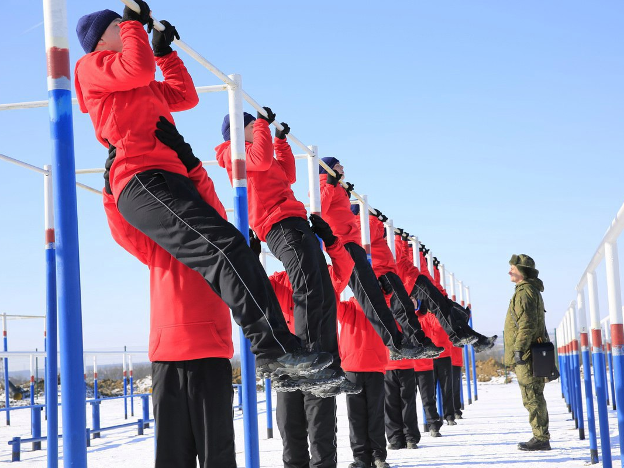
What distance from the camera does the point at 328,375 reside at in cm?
259

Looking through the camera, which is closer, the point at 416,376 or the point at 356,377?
the point at 356,377

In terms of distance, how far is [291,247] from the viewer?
3924 millimetres

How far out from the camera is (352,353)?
5.48 meters

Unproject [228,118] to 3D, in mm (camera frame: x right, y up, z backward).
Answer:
(-520, 724, -4365)

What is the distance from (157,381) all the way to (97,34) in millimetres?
1311

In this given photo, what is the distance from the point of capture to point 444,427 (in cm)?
964

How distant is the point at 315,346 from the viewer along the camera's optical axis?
3.80 m

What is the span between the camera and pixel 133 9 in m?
2.65

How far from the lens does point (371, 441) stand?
545 cm

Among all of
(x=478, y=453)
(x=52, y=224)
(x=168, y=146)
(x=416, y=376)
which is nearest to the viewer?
(x=168, y=146)

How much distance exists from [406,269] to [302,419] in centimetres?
455

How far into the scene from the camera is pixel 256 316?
2.26 m

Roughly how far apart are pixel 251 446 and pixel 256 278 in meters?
1.58

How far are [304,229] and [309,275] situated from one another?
0.30 m

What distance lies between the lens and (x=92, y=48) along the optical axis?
105 inches

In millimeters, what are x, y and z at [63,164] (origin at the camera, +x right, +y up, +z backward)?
(-745, 208, -2095)

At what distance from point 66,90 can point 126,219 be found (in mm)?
502

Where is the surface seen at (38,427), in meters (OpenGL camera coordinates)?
(-3.55, -2.52, -9.09)

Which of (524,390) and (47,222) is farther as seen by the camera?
(524,390)

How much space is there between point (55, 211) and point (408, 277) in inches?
267

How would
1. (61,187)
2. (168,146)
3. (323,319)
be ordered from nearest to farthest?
(61,187) → (168,146) → (323,319)

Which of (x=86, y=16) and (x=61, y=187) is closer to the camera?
(x=61, y=187)
